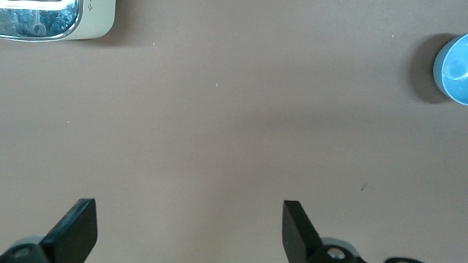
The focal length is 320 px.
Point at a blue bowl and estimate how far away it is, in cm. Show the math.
Pixel: (450, 65)
Endpoints: (450, 41), (450, 97)
Size in the image = 97 - 41 = 56 px
Actual size ≈ 10.0 cm
Depth = focal length · actual size / size in the image = 320 · 10.0 / 56 = 57.1 cm
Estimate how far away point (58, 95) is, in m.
0.607
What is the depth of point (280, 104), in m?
0.612
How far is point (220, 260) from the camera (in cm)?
68.3
